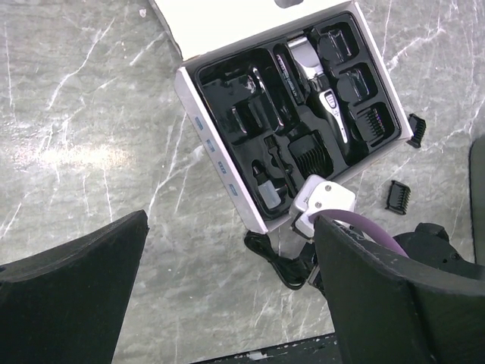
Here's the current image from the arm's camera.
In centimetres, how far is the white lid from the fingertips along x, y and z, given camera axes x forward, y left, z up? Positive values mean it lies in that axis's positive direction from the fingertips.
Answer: [17.1, 3.6, 18.9]
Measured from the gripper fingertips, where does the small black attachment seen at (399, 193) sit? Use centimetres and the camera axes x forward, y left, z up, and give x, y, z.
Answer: [33.6, -26.7, 0.2]
